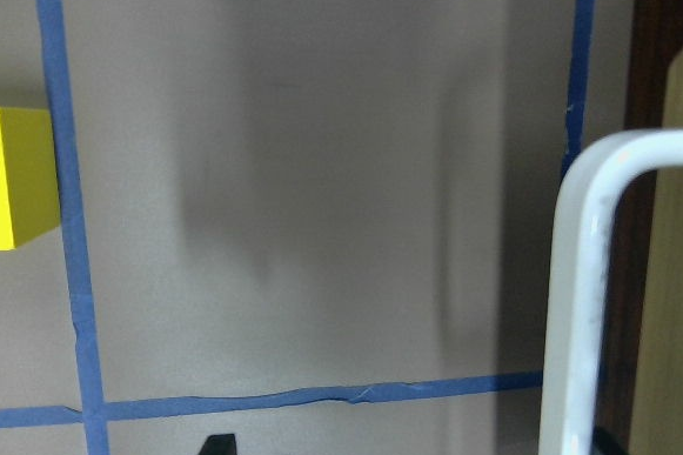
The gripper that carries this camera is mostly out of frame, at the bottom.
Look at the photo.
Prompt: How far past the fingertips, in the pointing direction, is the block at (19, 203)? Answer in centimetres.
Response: 4.9 cm

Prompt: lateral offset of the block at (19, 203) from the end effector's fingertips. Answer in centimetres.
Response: left 13.9 cm

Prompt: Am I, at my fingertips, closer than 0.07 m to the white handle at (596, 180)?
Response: no

